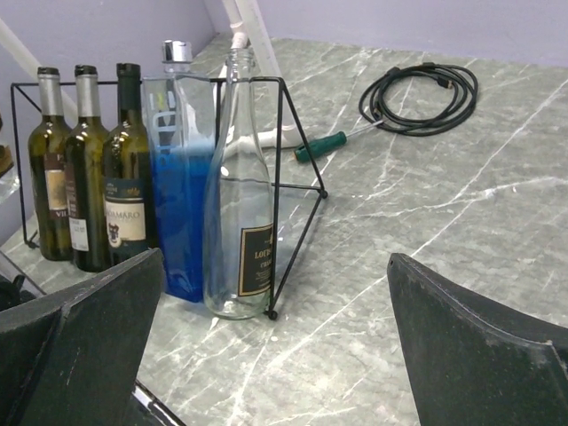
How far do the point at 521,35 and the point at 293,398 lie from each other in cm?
62.2

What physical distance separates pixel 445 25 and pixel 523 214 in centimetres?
36.9

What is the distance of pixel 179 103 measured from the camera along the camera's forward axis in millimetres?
441

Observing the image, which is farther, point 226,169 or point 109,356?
point 226,169

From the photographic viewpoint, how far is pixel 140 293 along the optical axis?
0.127 meters

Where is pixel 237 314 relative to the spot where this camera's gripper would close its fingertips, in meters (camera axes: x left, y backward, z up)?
(0.048, -0.287, -0.097)

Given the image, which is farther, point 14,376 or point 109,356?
point 109,356

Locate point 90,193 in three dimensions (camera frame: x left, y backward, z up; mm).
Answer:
(271, -538, 27)

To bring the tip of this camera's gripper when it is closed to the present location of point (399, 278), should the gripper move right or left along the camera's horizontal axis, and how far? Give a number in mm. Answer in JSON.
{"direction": "right", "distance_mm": 44}

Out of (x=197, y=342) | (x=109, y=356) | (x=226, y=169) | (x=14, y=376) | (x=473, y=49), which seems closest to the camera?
(x=14, y=376)

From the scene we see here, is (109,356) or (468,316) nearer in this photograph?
(468,316)

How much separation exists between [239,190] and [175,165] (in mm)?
88

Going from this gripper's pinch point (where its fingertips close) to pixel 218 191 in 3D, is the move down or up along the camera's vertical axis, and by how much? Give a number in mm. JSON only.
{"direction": "up", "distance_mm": 42}

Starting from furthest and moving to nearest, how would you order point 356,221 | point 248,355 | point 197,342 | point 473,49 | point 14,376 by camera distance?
point 473,49 > point 356,221 > point 197,342 > point 248,355 > point 14,376

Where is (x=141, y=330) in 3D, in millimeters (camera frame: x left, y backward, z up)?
(48, -129, -39)

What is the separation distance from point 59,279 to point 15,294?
134 millimetres

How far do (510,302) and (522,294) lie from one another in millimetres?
16

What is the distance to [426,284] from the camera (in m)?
0.107

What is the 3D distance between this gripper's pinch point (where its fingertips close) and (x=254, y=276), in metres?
0.289

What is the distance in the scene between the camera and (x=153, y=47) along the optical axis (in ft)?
2.891

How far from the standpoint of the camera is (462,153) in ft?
1.787

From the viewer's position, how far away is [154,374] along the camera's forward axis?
48.7cm

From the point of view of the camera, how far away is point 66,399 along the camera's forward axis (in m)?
0.087

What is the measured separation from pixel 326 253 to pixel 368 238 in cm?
6.0

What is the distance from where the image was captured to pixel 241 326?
0.490m

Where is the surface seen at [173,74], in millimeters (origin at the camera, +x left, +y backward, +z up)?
(123, -429, 155)

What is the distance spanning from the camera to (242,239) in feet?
1.370
